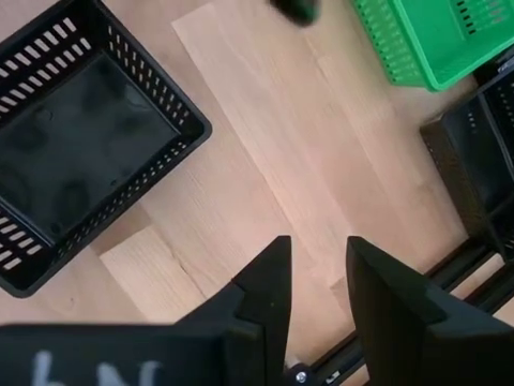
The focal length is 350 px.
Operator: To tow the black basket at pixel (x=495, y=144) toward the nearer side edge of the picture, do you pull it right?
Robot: Yes
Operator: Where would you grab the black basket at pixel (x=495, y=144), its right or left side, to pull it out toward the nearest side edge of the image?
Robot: Right
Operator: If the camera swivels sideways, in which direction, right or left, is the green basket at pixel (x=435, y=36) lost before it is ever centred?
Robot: Left
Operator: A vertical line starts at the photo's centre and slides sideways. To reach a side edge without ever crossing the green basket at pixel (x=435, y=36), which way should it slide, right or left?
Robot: Left
